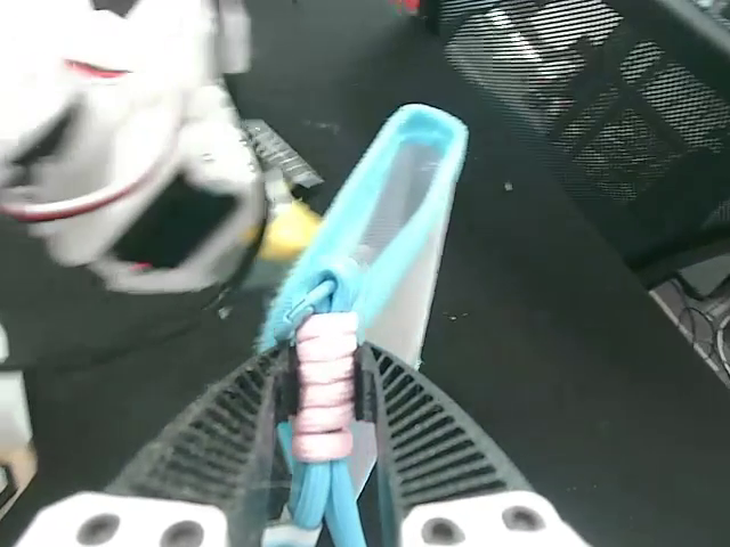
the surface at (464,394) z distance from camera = 14.7 inches
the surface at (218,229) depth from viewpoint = 5.7 inches
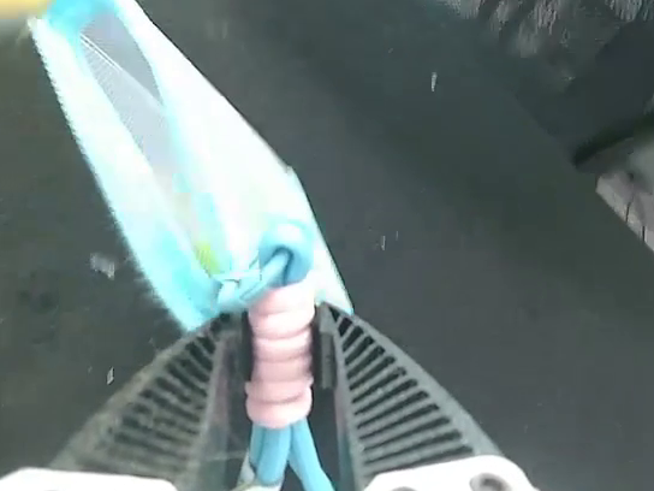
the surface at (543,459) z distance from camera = 13.3 inches
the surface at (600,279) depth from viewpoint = 16.0 inches
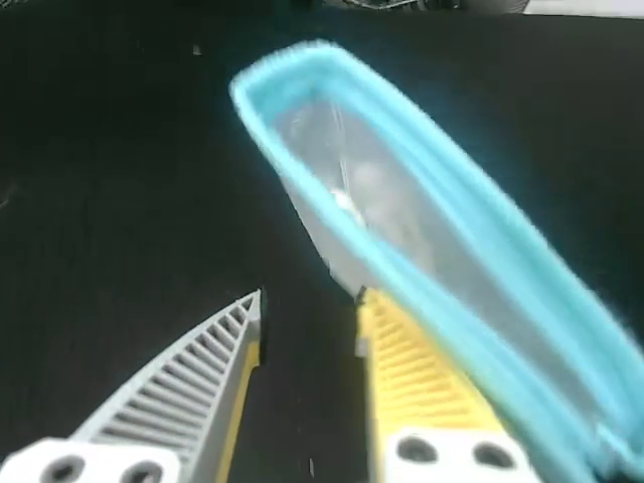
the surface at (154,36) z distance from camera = 17.1 inches
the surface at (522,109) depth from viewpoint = 16.2 inches
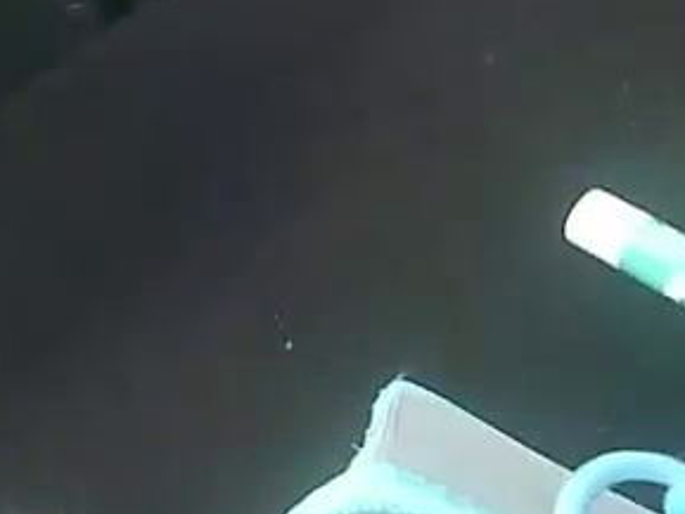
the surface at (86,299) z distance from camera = 17.5 inches
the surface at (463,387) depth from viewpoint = 14.8 inches
